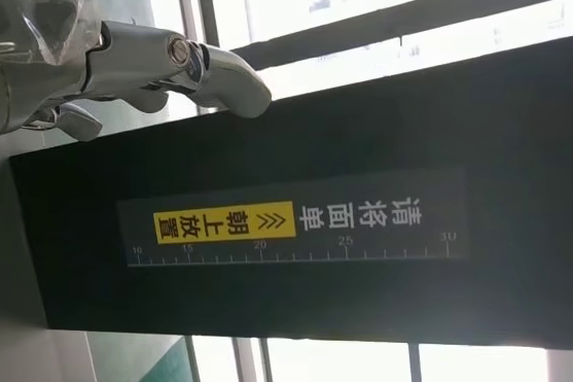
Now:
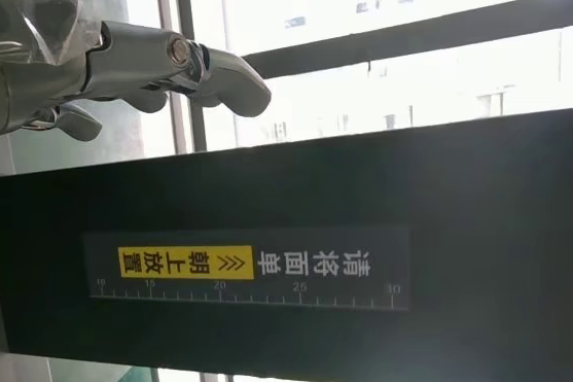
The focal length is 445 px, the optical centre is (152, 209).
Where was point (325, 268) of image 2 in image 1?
[372, 219]
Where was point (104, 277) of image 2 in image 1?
[140, 245]
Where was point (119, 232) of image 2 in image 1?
[154, 197]
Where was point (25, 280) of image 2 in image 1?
[61, 254]
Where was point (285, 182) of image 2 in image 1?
[325, 131]
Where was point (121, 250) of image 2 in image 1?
[157, 216]
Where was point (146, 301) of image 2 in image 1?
[184, 266]
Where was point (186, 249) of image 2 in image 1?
[224, 210]
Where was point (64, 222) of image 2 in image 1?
[97, 192]
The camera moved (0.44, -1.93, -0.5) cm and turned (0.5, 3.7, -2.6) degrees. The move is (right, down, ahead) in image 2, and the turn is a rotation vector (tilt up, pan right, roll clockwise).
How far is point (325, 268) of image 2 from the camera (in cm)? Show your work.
In image 1: (372, 219)
Lens distortion: small
With the camera's turn undone = (372, 219) rotated by (-0.5, -3.7, 2.6) degrees = (337, 232)
Parallax in y = 232 - 268 = -36 px
Pixels from centre = 232 - 209 = 23 px
Depth = (focal length · move down - pixels from centre · move ahead) / parallax = (445 · (-1.93) - 23 · (-0.5)) / (-36) = (-858.85 - (-11.5)) / (-36) = -847.35 / (-36) = 23.5 cm
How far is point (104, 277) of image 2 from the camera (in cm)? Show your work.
In image 1: (140, 245)
Lens distortion: small
With the camera's turn undone = (140, 245) rotated by (-0.5, -3.7, 2.6) degrees = (109, 248)
Parallax in y = 248 - 277 = -29 px
Pixels from centre = 248 - 209 = 39 px
Depth = (focal length · move down - pixels from centre · move ahead) / parallax = (445 · (-1.93) - 39 · (-0.5)) / (-29) = (-858.85 - (-19.5)) / (-29) = -839.35 / (-29) = 28.9 cm
